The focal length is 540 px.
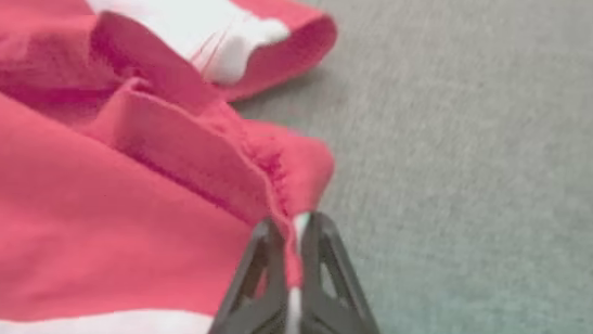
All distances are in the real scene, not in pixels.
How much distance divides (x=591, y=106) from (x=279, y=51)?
0.339 ft

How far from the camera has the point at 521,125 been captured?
0.556 feet

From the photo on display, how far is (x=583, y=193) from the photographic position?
0.15 meters

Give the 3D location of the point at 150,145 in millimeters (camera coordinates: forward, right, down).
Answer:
(124, -34, -5)

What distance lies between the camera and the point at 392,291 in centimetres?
13.0

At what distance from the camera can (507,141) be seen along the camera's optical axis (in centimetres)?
16.4

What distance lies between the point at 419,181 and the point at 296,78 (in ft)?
0.20

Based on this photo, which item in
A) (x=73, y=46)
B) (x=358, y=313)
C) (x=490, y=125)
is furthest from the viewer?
(x=490, y=125)

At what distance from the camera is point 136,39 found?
0.15 m

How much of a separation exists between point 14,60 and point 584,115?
174mm

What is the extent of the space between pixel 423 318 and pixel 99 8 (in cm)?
15.0

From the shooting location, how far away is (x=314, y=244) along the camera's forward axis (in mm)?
94

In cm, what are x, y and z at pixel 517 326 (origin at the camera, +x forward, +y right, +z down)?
(12.3, 5.1, 3.7)

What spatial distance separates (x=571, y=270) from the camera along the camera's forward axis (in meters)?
0.13

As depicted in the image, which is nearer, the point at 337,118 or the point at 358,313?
the point at 358,313

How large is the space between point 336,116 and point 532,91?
67mm

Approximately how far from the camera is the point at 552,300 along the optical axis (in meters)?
0.13

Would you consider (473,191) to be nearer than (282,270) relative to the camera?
No

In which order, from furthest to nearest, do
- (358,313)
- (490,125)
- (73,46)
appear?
(490,125) → (73,46) → (358,313)

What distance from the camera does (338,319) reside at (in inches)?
3.03

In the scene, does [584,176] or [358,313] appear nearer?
[358,313]

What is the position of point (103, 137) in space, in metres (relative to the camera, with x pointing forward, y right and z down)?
(0.127, -0.046, -0.007)
